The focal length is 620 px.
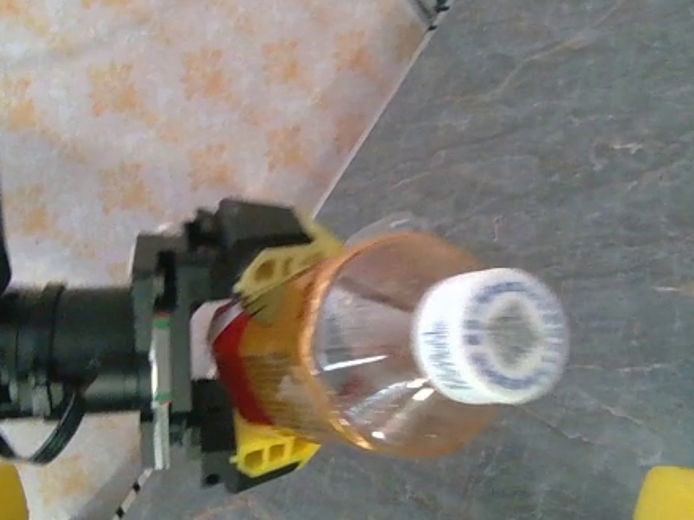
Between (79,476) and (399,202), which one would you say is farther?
(79,476)

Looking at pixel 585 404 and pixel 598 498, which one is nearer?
pixel 598 498

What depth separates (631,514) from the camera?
1.035 feet

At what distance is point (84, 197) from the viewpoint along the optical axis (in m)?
0.588

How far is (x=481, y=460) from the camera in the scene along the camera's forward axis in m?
0.384

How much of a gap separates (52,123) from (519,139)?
415mm

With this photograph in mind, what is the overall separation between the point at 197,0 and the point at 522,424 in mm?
499

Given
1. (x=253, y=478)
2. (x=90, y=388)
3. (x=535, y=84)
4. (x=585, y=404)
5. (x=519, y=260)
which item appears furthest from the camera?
(x=535, y=84)

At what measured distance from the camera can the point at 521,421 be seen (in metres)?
0.381

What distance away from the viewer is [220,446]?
0.269 m

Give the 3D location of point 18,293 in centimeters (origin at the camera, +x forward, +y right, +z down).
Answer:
(25.2, -13.7, 1.4)

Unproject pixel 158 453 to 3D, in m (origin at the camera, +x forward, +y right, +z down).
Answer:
(0.261, -0.081, 0.083)

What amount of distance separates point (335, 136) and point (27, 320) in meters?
0.540

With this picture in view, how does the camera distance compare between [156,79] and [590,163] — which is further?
[156,79]

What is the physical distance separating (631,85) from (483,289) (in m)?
0.403

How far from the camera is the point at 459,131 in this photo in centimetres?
56.8

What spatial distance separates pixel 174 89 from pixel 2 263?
415 mm

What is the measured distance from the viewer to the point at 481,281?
134mm

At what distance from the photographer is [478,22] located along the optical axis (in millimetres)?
639

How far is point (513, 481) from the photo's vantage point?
36.4cm

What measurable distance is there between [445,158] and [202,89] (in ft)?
0.863

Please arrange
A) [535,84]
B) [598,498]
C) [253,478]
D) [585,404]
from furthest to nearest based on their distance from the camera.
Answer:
[535,84], [585,404], [598,498], [253,478]

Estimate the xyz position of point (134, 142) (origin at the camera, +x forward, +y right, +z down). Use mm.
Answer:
(604, -210, -117)
